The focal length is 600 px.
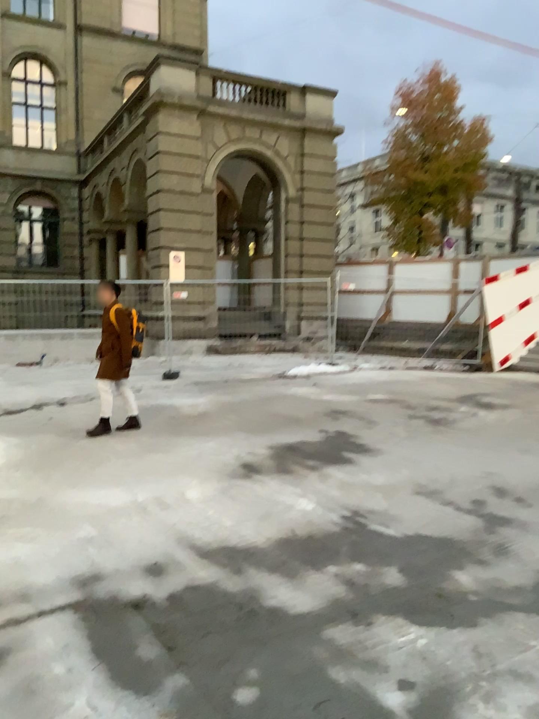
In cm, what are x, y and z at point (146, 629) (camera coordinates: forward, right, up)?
(271, -56, -126)

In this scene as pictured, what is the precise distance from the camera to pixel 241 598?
9.76ft

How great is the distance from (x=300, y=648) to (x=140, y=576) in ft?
3.61

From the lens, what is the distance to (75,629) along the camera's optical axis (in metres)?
2.72

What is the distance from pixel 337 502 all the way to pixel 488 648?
194 centimetres

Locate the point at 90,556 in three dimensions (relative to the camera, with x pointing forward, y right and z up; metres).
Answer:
(3.51, -1.05, -1.20)

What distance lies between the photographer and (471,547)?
11.6 ft

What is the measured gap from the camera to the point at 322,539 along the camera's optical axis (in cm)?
373

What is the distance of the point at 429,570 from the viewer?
3.27 m

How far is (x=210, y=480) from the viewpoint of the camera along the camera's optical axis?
4965mm

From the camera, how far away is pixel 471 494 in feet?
14.6

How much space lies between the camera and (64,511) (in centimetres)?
427

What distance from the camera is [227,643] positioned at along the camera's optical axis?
2578 millimetres

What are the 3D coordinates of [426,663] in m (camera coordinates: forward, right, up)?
(2.43, 0.64, -1.27)
